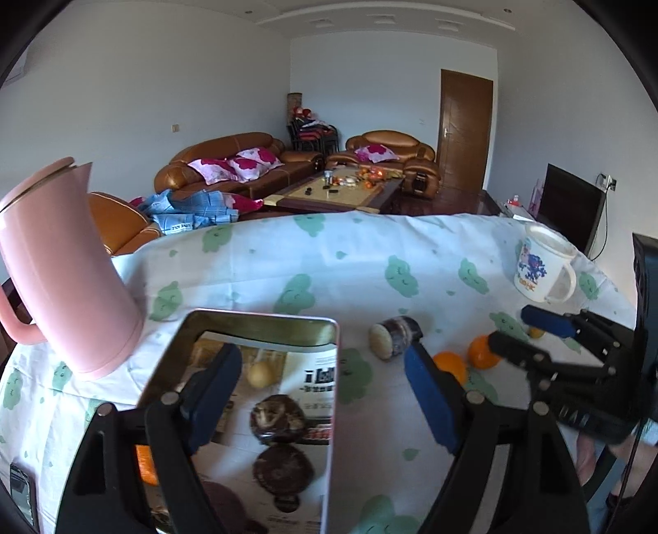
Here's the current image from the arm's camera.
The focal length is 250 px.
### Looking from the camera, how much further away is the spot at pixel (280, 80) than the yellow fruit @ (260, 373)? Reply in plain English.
304.8 cm more distance.

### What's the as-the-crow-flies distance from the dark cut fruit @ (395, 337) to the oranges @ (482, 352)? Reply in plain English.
Around 9.4 cm, point to point.

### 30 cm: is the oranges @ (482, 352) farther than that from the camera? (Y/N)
N

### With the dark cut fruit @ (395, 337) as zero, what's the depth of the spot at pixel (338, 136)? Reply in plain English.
Estimated 360.5 cm.

